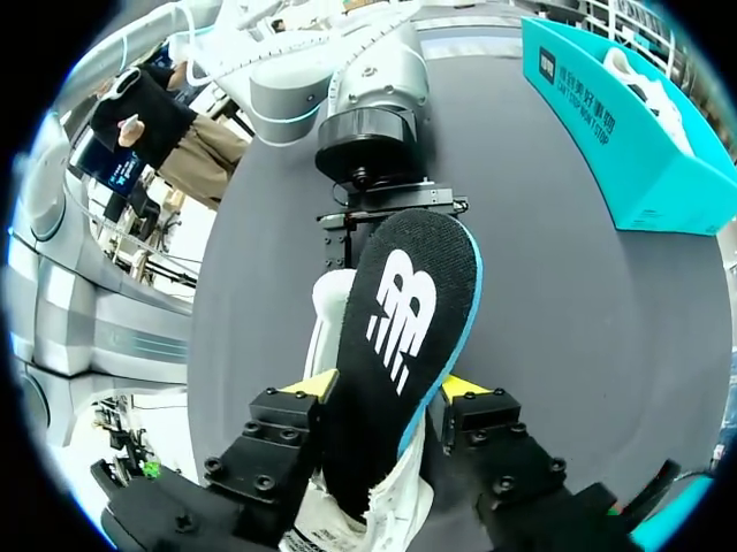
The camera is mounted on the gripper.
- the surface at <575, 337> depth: 0.167 m
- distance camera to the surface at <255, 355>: 0.269 m
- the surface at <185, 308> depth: 0.607 m
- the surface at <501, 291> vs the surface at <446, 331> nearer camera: The surface at <446, 331>
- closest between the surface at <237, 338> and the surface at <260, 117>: The surface at <260, 117>
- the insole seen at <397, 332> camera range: 0.096 m
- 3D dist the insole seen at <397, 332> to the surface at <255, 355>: 0.256 m
